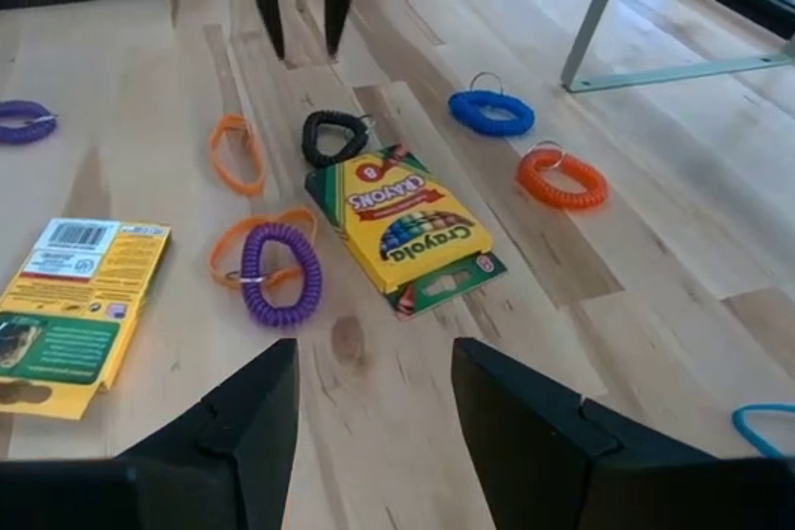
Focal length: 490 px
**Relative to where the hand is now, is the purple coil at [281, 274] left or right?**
left

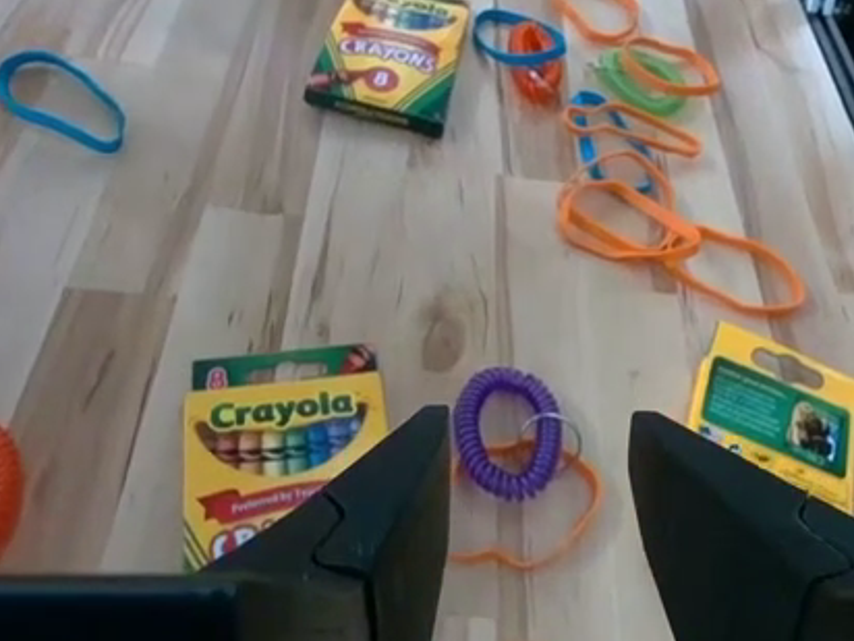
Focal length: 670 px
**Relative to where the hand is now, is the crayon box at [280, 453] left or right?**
left

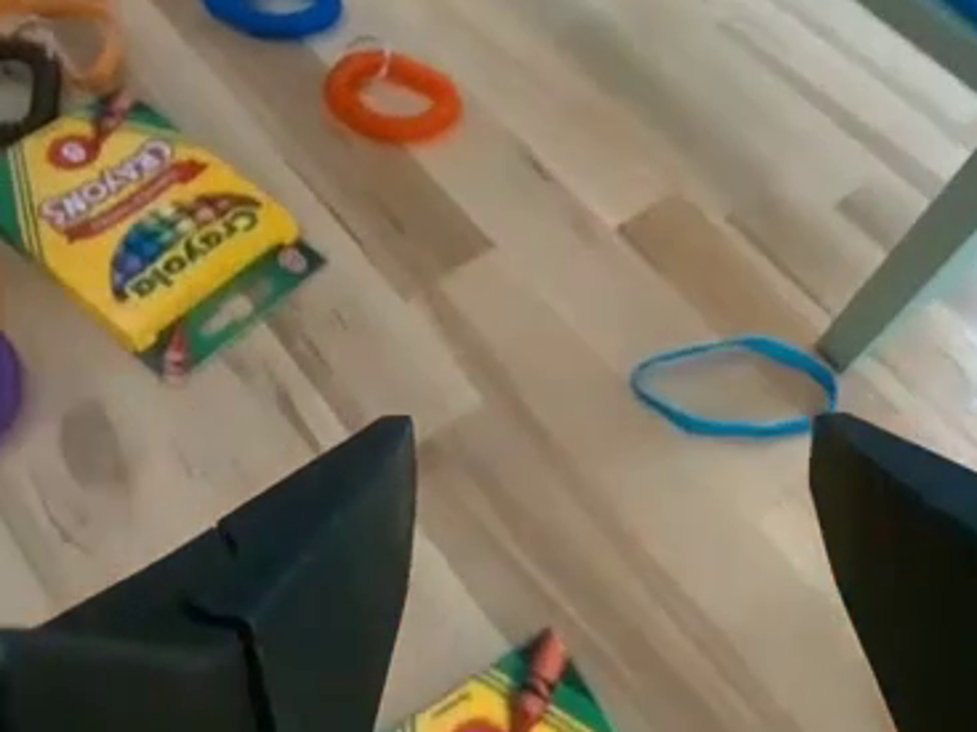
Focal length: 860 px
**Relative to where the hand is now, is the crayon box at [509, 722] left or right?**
left

